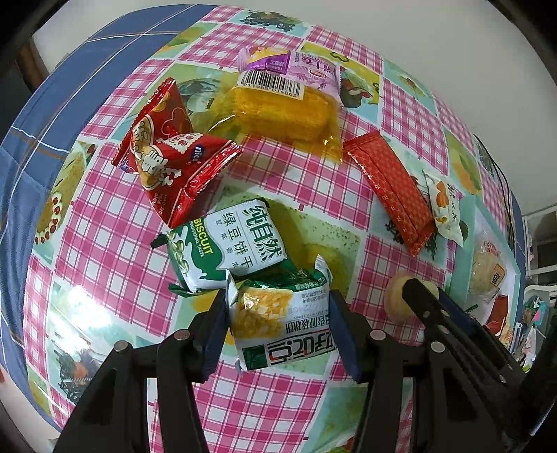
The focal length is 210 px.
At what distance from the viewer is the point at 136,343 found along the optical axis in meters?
0.11

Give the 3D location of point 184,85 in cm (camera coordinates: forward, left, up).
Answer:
(15.4, 9.0, 15.0)

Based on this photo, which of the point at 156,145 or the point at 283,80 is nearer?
the point at 156,145

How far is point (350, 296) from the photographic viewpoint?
15.4 centimetres

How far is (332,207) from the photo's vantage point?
163mm

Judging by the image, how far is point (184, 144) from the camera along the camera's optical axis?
99 millimetres

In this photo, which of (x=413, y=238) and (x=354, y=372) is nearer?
(x=354, y=372)

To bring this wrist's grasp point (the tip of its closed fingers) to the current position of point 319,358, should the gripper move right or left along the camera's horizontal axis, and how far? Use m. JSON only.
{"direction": "right", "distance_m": 0.031}

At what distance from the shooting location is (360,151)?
0.17 meters

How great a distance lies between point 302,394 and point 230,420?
0.06 meters

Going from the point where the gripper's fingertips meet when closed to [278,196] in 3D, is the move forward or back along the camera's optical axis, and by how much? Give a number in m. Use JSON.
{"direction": "forward", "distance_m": 0.023}

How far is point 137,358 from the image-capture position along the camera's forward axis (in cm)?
6.2

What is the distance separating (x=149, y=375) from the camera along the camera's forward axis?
0.201 ft

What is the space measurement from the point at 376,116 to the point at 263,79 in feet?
0.47

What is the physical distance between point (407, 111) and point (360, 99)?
80 mm

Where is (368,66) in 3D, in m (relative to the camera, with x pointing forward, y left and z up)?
(0.210, -0.129, 0.246)

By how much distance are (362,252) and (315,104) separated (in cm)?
11.9

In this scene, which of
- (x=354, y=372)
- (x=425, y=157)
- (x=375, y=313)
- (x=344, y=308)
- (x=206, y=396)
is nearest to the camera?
(x=354, y=372)

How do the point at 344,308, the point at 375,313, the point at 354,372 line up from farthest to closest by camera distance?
1. the point at 375,313
2. the point at 344,308
3. the point at 354,372

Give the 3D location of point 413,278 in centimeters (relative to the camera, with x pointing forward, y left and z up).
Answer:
(13.1, -9.9, -2.9)

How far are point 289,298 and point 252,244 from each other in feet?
0.12

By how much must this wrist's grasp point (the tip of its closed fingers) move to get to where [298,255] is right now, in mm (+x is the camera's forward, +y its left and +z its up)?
(20, -15, 24)

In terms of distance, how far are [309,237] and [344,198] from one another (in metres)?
0.05

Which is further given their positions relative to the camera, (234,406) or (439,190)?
(439,190)

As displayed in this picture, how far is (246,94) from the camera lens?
0.12 metres

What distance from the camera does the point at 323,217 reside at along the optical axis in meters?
0.16

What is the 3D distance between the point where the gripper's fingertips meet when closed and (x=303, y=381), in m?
0.07
